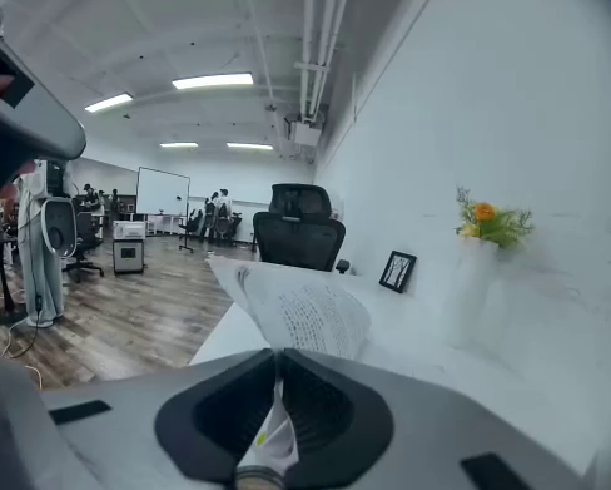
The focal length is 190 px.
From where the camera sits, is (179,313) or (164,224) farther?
(164,224)

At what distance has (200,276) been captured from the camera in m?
2.619

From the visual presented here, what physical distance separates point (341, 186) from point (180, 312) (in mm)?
2228

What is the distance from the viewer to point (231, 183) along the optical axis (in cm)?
482.1

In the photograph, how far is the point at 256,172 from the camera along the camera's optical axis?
4.819m

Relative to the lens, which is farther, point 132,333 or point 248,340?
point 132,333

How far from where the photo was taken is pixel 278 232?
3.342 feet

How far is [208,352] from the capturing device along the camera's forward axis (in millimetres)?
222

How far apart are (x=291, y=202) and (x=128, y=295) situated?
6.949ft

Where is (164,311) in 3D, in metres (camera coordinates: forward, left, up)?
(1.467, 1.356, -0.644)

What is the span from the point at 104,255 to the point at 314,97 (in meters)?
4.567

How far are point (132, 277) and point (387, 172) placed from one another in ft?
10.186

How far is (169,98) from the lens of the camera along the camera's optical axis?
2875 millimetres

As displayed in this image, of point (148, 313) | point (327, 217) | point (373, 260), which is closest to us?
point (327, 217)

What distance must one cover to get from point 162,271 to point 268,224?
2.533 metres

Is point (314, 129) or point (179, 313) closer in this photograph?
point (179, 313)

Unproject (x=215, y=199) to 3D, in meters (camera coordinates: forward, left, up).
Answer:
(4.747, 2.419, 1.265)

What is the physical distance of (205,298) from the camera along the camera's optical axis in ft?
6.372

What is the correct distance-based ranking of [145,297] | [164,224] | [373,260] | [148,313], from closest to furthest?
1. [373,260]
2. [148,313]
3. [145,297]
4. [164,224]

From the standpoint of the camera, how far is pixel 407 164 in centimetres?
84.7

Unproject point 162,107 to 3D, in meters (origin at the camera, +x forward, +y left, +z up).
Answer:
(3.094, 3.181, 3.291)

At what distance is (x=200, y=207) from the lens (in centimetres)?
480.7

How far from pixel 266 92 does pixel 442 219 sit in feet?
13.068
